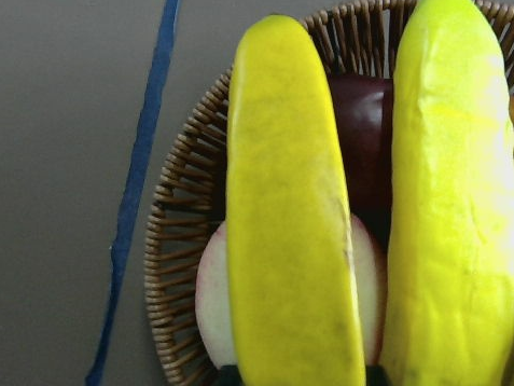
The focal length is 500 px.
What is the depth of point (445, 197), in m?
0.15
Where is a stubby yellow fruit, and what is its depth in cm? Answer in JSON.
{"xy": [292, 284], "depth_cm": 13.8}
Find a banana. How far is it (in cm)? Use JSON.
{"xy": [455, 214], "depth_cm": 14.8}
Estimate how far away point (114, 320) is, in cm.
25.9
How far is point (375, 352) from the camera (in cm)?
16.5
